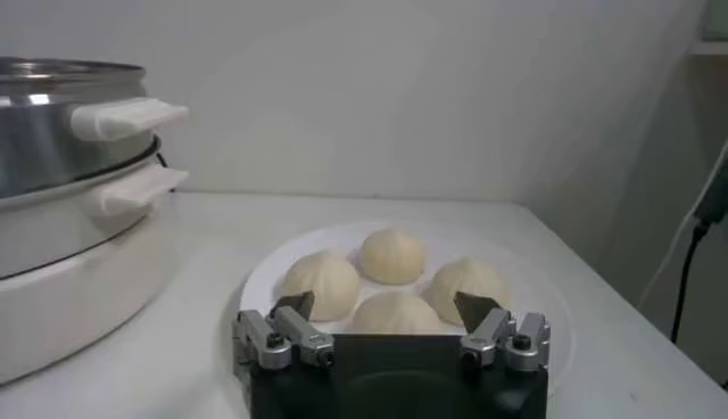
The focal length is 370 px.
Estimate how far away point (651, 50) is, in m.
0.593
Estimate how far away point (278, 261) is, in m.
0.409
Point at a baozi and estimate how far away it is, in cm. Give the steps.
Location: (393, 255)
Endpoints: (357, 252), (424, 259)
Apparent size = sqrt((424 - 357)^2 + (259 - 252)^2) = 67 px
Physical size: about 7.7 cm
Distance = focal length * physical size / apparent size = 370 * 7.7 / 67 = 42.5 cm
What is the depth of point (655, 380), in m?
0.325
